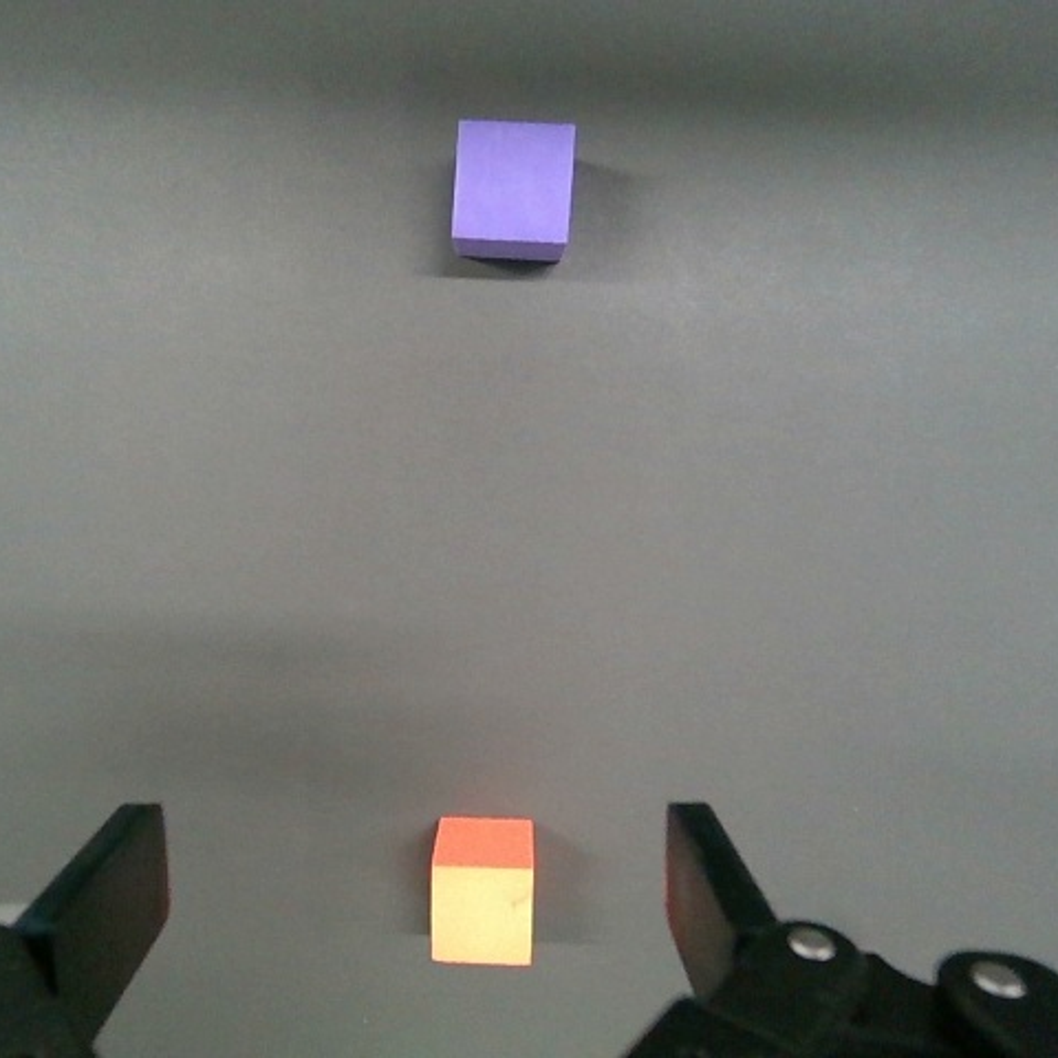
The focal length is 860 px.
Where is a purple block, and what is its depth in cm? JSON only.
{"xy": [516, 186], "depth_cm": 44.8}
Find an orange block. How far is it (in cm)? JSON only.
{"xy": [483, 889], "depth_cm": 50.0}
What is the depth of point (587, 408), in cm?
51.5
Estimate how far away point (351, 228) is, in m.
0.51
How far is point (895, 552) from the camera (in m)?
0.51
